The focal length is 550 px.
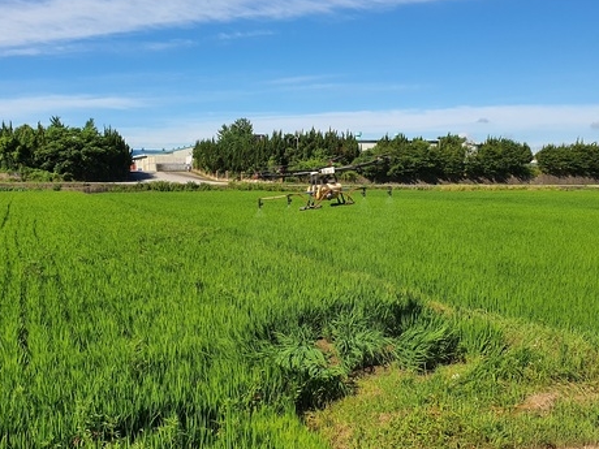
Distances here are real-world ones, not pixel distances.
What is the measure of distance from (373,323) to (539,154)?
6462 cm

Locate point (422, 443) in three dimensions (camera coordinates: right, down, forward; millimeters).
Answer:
(887, 1579, 3951)

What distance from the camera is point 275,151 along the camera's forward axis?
6537cm

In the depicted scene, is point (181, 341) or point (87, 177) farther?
point (87, 177)

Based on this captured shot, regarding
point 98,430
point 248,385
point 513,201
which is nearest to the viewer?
point 98,430

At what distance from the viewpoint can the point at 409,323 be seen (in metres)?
6.34

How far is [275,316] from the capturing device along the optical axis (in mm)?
6136

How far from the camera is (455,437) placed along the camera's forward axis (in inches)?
158

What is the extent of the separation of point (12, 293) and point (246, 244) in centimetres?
624

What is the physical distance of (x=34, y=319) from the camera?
6027 mm

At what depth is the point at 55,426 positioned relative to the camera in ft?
11.4

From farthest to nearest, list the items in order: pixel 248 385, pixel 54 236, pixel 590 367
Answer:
pixel 54 236 → pixel 590 367 → pixel 248 385

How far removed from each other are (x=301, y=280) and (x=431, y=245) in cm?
532

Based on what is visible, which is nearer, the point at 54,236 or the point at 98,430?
the point at 98,430

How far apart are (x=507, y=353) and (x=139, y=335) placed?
370 cm

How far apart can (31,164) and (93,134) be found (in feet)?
20.1

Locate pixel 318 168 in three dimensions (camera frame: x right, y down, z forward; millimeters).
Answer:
(178, -530, 5264)

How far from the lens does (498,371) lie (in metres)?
5.32

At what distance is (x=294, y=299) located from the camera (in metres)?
6.68

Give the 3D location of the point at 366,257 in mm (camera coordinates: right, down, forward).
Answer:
(1391, 680, 11473)

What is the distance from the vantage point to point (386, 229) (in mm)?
15739

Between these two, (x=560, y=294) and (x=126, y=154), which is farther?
(x=126, y=154)

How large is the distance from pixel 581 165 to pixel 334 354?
65.2 meters
